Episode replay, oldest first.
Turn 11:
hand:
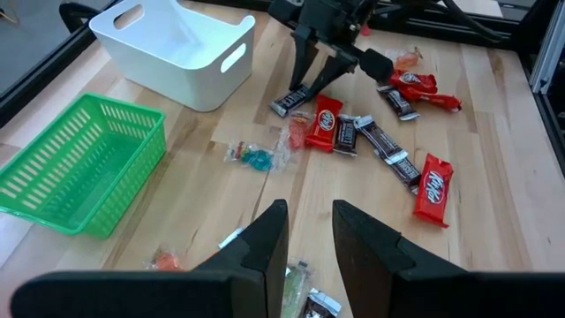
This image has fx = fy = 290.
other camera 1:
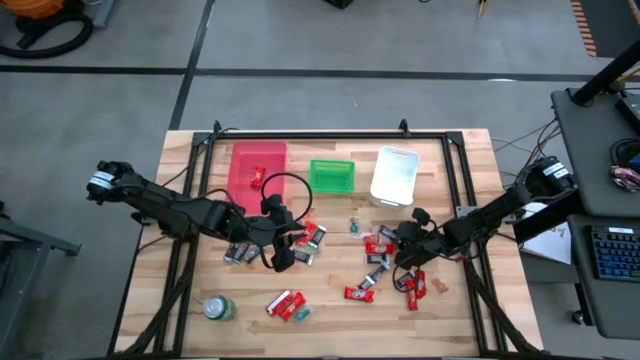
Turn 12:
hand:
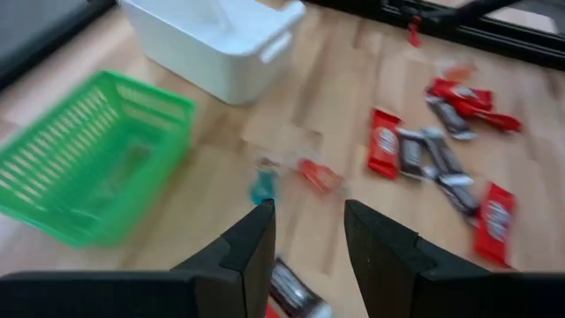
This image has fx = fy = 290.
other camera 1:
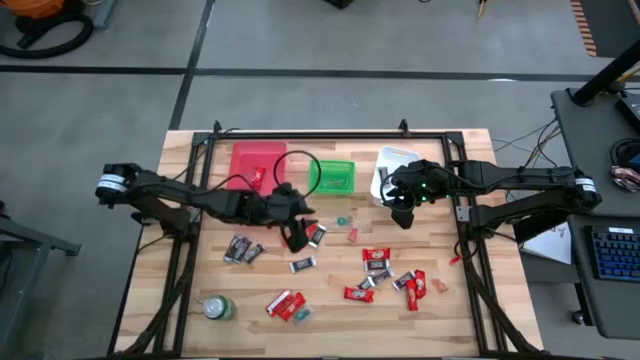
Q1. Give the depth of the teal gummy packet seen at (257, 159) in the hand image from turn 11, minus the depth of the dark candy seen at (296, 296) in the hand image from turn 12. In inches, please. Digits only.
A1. 4.8

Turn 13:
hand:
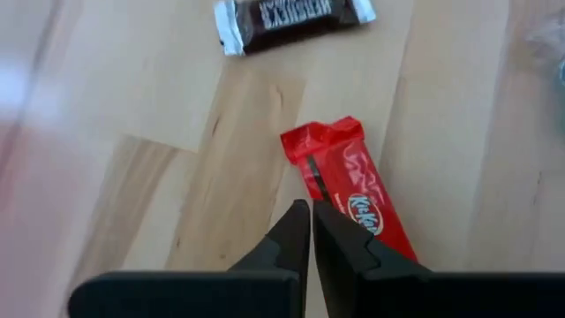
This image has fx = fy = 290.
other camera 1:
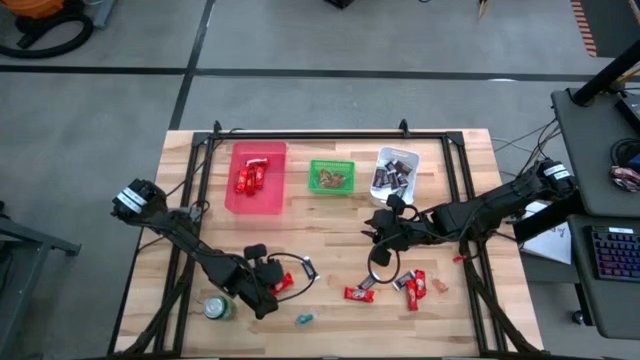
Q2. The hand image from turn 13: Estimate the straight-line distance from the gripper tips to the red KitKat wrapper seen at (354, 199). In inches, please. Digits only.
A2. 1.0

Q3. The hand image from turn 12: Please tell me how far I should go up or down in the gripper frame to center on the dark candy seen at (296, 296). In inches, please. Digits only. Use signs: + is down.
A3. 5.1

